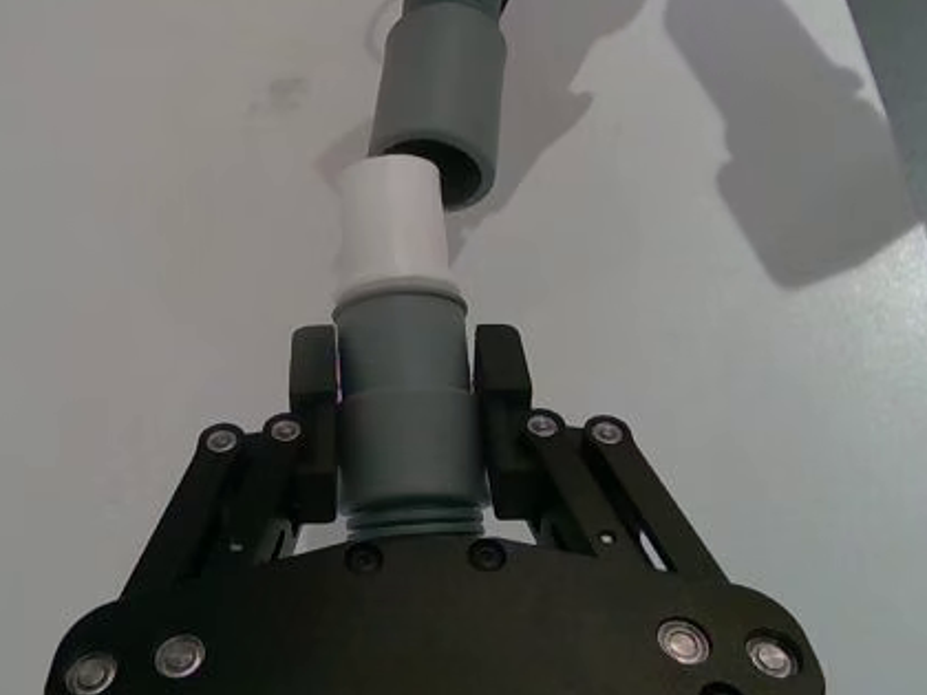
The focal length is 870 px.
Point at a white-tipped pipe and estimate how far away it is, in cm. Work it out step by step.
Location: (393, 221)
Edge pixels: (342, 231), (445, 223)
Size in the image = √((445 - 342)² + (231 - 223)²) = 103 px
Real size ≈ 2.1 cm
Distance from the camera = focal length × real size / size in the image = 870 × 2.1 / 103 = 17.7 cm
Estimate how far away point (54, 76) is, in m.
0.403
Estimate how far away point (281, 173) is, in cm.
33.9
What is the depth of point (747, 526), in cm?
24.2
